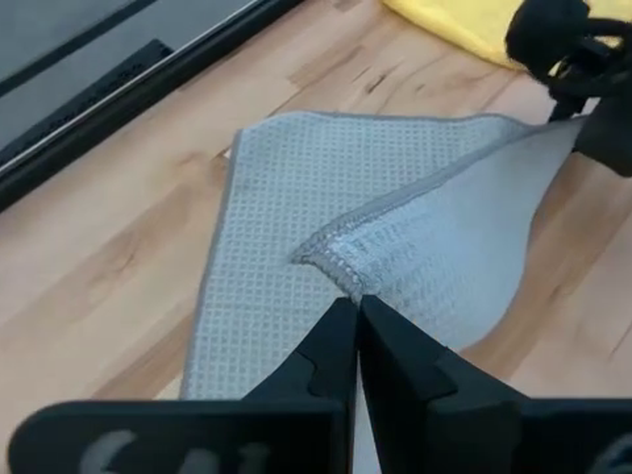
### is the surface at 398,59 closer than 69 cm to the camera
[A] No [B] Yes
[B] Yes

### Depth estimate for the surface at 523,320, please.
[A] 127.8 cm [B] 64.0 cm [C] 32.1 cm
[C] 32.1 cm

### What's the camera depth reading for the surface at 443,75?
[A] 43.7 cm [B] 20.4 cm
[A] 43.7 cm

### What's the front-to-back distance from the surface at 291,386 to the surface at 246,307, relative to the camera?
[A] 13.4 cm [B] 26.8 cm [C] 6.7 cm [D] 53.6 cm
[B] 26.8 cm

